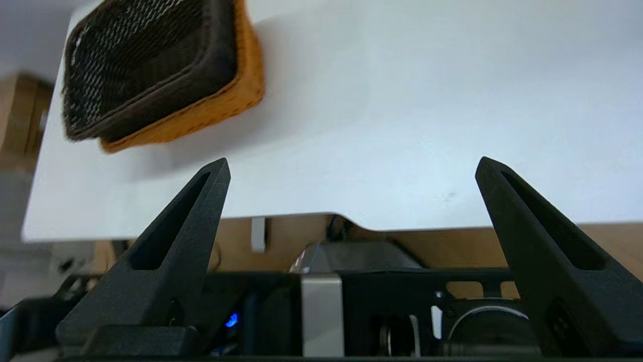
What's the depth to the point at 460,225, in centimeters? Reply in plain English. From the viewpoint of this photo, the point at 460,225 is 41.9 cm away.
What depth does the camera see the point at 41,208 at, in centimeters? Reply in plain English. Seen from the camera, the point at 41,208 lies at a depth of 88.0 cm.
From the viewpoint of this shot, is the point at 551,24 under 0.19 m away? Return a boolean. false
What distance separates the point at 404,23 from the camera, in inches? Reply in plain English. The z-distance from the camera to the point at 404,23 is 20.5 in.
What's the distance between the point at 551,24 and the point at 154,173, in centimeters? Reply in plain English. Between the point at 551,24 and the point at 154,173, the distance is 75.0 cm.
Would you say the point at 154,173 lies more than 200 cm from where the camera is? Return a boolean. false
